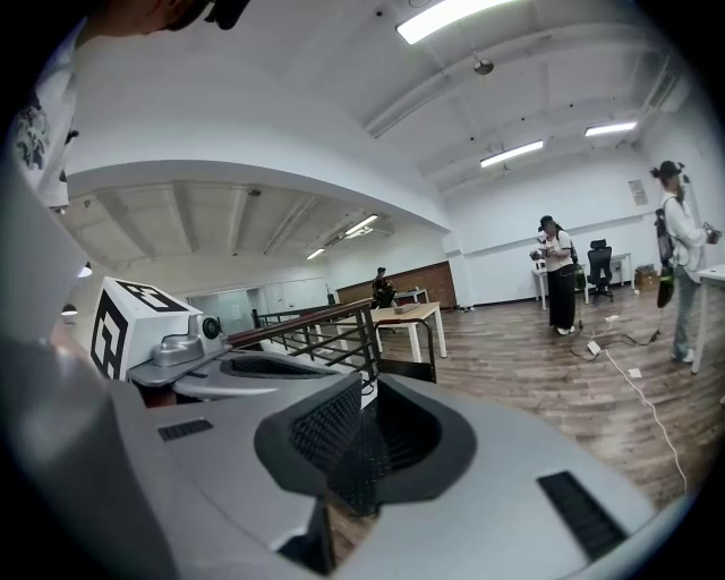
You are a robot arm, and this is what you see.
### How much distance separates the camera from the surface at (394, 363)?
1.220 metres

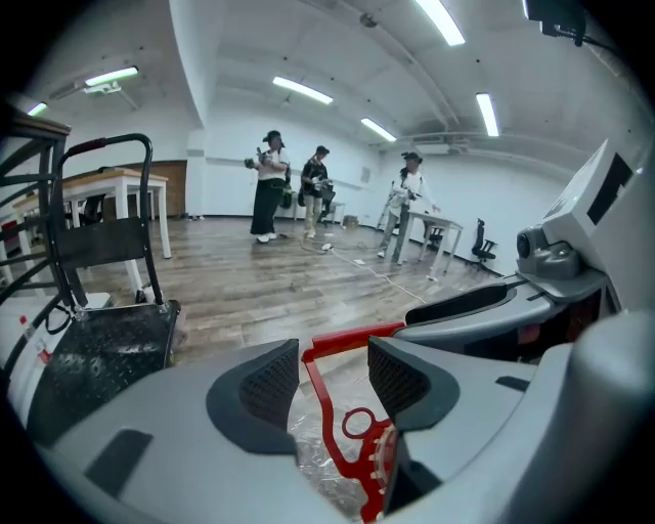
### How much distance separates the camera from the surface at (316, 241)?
2.534 metres

